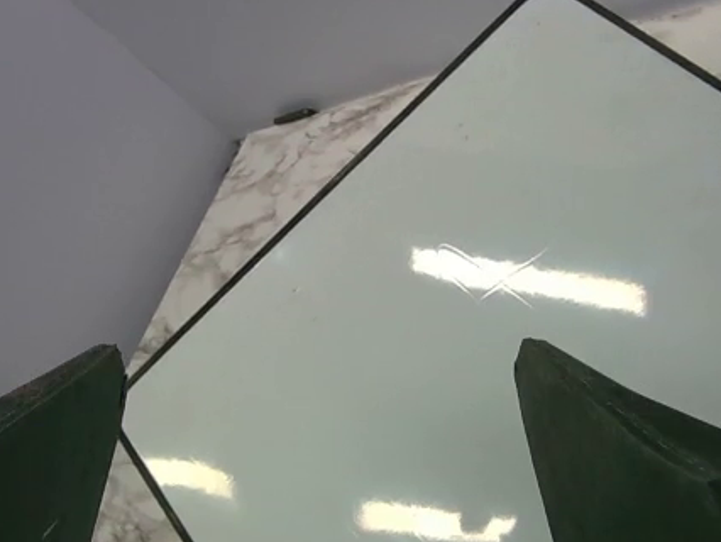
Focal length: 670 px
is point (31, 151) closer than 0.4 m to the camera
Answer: nope
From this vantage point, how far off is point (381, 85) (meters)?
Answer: 0.816 m
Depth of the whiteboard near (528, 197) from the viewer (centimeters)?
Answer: 40.0 cm
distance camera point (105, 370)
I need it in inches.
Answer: 5.2 in
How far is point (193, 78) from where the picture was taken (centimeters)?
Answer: 93.4 cm
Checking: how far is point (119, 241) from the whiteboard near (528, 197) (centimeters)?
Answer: 66.0 cm
